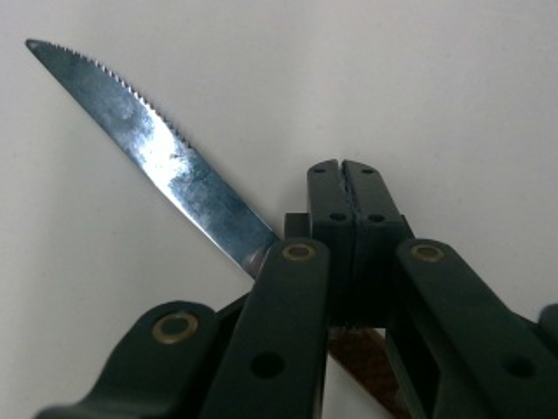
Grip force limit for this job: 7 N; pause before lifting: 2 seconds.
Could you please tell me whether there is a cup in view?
No, there is no cup in view.
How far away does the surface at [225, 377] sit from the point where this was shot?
around 4.9 cm
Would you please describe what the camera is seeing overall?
A knife with a serrated metal blade and a brown handle lies diagonally on a plain, pale surface. The dark jaws and linkages of a gripper fill the lower part of the view and cover part of the knife.
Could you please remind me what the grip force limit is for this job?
The grip force limit for this job is 7 N.
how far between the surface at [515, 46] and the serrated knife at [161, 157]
around 10.7 cm
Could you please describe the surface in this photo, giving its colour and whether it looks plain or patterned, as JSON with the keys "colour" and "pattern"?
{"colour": "off-white", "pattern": "plain"}
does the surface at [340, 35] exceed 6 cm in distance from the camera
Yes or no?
yes
